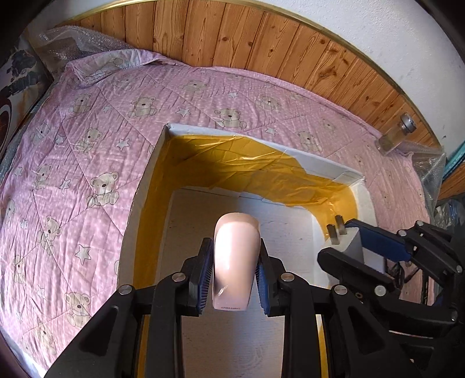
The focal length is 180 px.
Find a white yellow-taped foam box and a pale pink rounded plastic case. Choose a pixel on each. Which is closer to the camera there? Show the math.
White yellow-taped foam box: at (359, 186), depth ~ 17.5 cm
Pale pink rounded plastic case: at (235, 256), depth ~ 8.9 cm
Compare the depths: 8.9 < 17.5
Closer to the camera: pale pink rounded plastic case
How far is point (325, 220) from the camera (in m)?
0.240
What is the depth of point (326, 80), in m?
0.390
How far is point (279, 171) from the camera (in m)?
0.189
